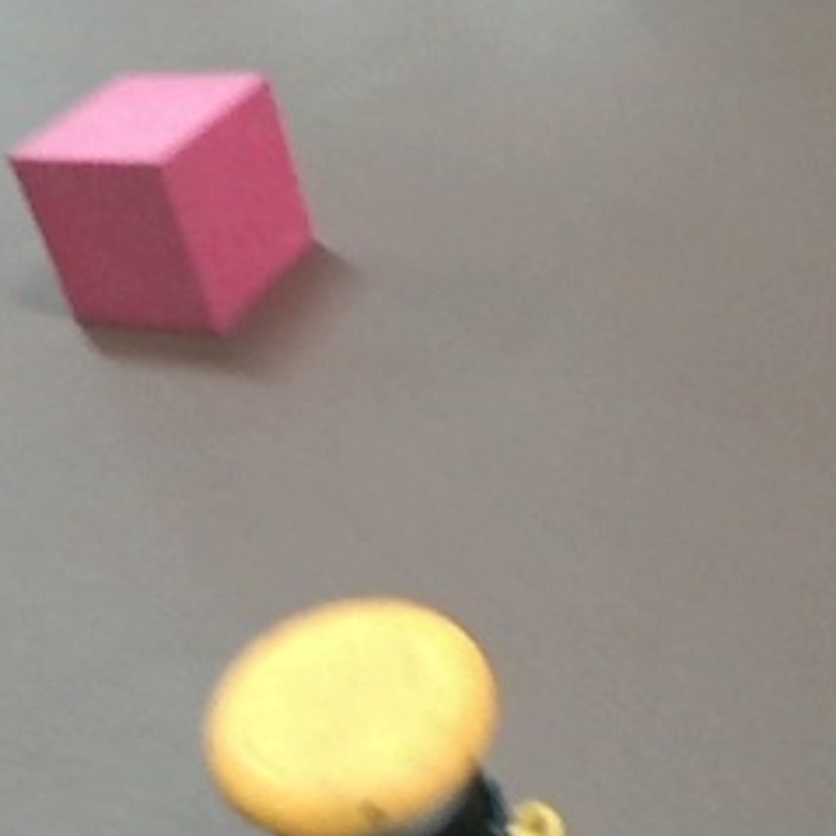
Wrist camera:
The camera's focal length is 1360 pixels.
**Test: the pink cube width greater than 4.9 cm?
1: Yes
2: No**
1

